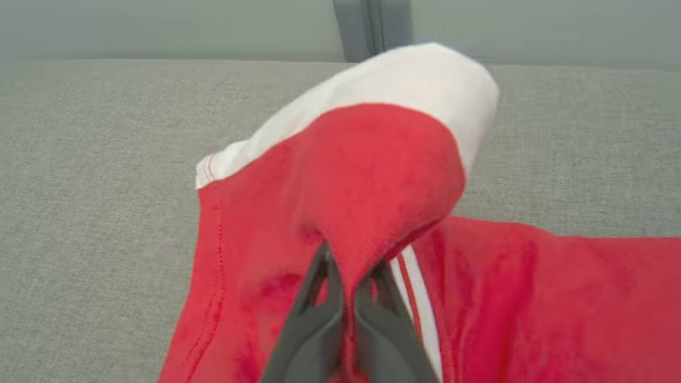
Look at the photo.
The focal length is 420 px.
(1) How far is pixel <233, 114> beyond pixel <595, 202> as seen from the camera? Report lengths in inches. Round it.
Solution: My estimate is 3 inches.
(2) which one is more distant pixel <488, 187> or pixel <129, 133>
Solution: Pixel <129, 133>, I'd say.
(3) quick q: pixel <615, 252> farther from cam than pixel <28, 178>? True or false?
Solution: false
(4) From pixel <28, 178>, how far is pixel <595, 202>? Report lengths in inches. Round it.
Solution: It's about 14 inches.
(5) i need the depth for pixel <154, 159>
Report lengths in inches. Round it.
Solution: Pixel <154, 159> sits about 11 inches away.
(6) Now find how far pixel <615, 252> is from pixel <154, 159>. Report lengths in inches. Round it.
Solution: Looks like 10 inches.
